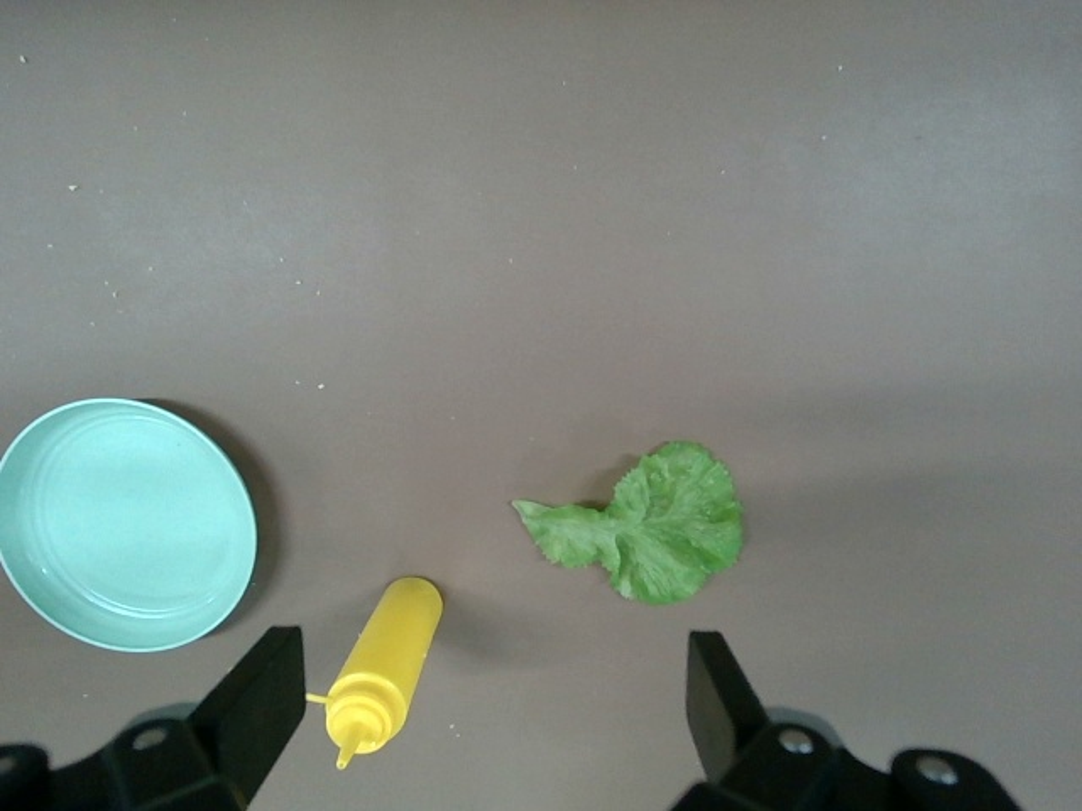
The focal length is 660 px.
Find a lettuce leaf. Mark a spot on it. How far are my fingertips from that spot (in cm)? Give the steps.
Where the fingertips would meet: at (502, 646), depth ≈ 16.4 cm
Lettuce leaf: at (651, 524), depth ≈ 49.1 cm
Forward = object depth − fingertip depth = 49.1 − 16.4 = 32.7 cm
Right of the fingertips ≈ 9.1 cm
Down from the fingertips ≈ 2.8 cm
Total distance = √(forward² + right² + down²) = √(32.7² + 9.1² + 2.8²) = 34.1 cm
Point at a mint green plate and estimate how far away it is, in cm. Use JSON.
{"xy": [122, 524], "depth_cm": 50.4}
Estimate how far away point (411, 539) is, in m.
0.508
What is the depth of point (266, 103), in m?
0.454
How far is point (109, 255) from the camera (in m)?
0.474
